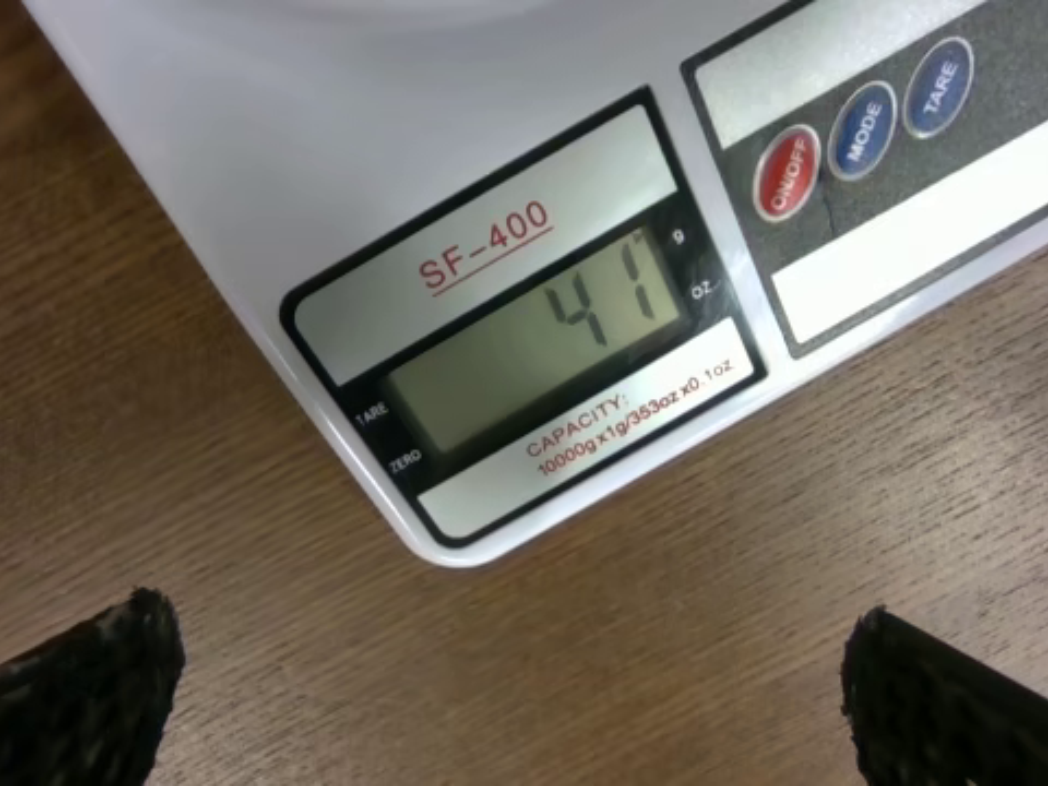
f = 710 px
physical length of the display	5 cm
